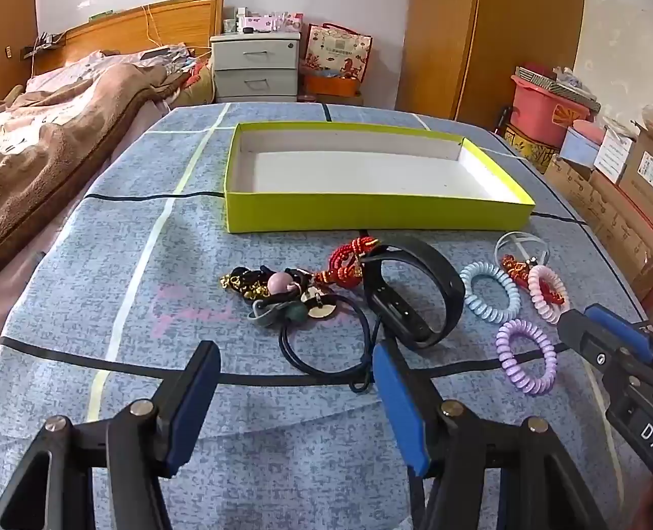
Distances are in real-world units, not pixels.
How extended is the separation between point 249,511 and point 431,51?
1.586 meters

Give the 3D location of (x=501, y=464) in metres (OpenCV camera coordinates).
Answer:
(0.050, 0.054, 0.063)

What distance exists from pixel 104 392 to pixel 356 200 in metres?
0.195

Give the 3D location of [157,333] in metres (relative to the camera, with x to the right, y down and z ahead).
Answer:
(-0.092, 0.038, 0.150)

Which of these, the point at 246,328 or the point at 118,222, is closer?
the point at 246,328

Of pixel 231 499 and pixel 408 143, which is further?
pixel 408 143

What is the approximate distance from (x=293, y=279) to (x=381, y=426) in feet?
0.308

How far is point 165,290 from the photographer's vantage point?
17.3 centimetres

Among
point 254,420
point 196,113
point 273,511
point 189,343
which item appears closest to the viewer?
point 273,511

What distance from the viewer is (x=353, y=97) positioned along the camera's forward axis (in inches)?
60.56

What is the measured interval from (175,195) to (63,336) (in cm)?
15.3

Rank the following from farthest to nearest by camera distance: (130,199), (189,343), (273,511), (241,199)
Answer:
(130,199) → (241,199) → (189,343) → (273,511)

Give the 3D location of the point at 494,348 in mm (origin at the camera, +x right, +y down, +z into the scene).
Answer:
(106, 51, 171)

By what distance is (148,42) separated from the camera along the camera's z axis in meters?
1.228

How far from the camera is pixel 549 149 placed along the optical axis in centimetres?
91.2

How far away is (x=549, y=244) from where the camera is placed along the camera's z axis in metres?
0.261

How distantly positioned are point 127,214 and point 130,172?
3.56 inches

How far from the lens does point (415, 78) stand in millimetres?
1356

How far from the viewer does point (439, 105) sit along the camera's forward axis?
1146mm

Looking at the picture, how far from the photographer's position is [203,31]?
1.253 metres

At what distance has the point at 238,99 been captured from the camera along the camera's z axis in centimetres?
126.6

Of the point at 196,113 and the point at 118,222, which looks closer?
the point at 118,222

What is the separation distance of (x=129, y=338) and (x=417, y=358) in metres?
0.160
